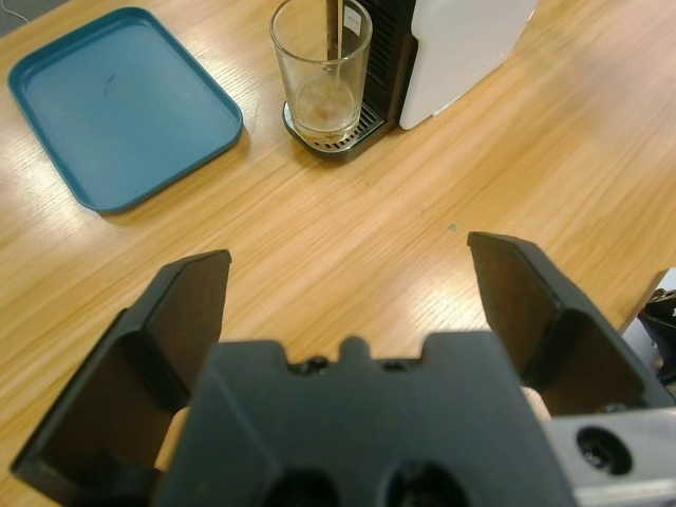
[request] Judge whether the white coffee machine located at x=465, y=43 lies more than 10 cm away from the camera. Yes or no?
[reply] Yes.
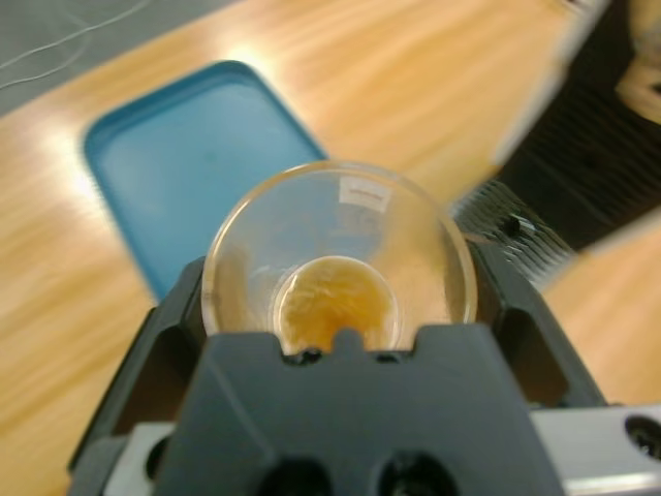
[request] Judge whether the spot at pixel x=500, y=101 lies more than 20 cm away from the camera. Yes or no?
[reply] Yes.
